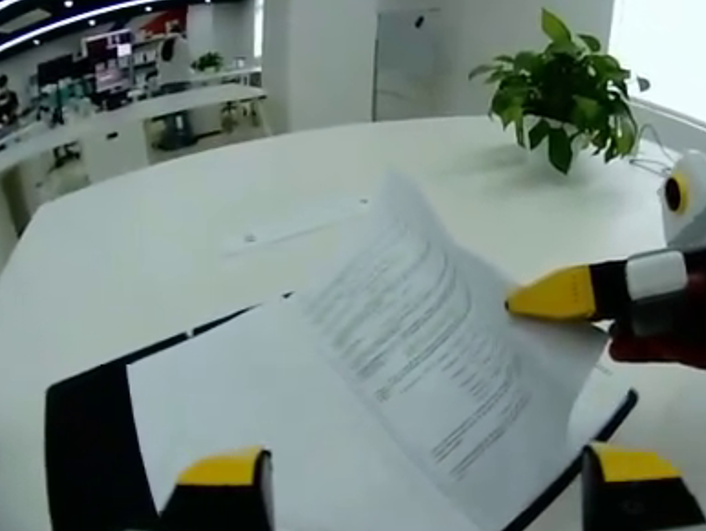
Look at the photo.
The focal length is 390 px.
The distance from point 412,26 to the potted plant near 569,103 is 283.9 cm.
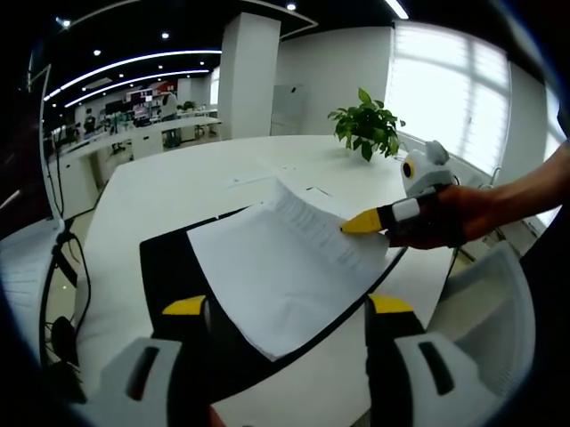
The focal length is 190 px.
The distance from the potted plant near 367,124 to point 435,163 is 73.9 cm.
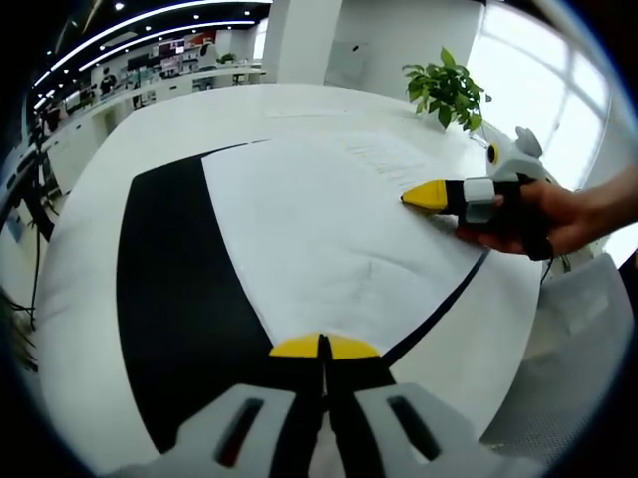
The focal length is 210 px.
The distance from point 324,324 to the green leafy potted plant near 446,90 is 92.0 cm.
